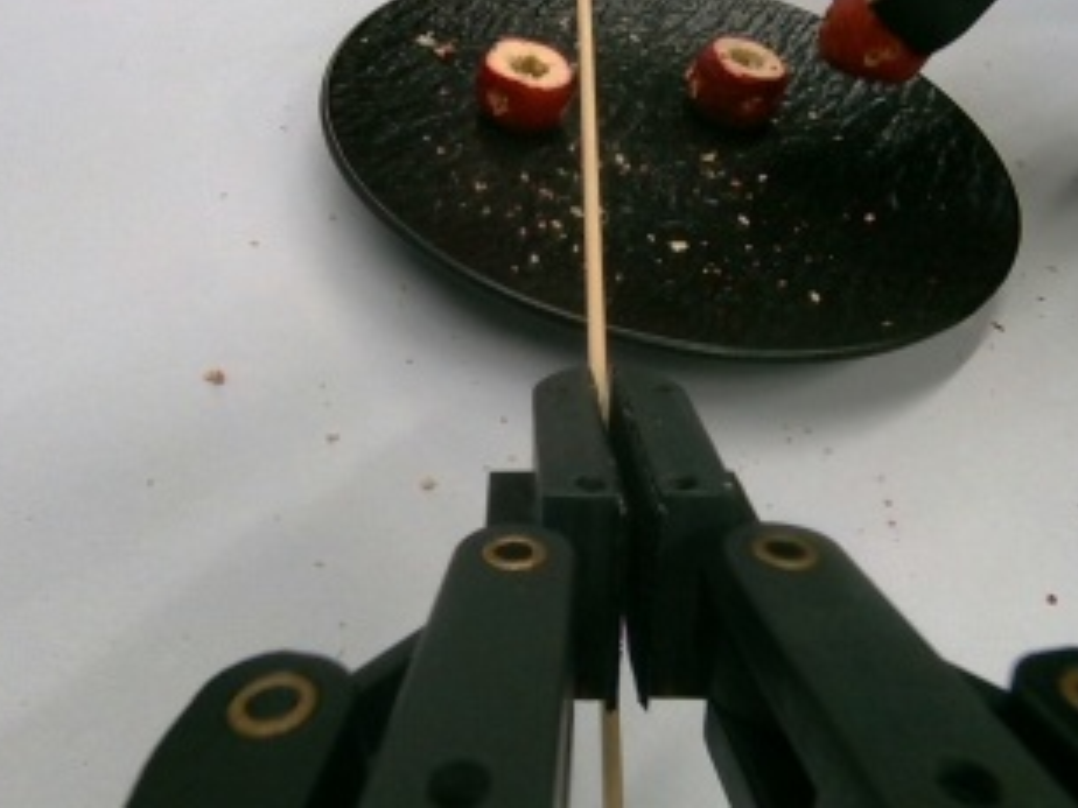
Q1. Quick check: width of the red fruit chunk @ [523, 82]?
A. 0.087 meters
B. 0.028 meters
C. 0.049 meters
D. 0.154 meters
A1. B. 0.028 meters

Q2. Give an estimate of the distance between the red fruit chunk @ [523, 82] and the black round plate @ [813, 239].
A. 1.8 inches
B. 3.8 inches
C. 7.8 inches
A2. B. 3.8 inches

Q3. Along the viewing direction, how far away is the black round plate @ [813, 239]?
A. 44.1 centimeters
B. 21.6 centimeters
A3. B. 21.6 centimeters

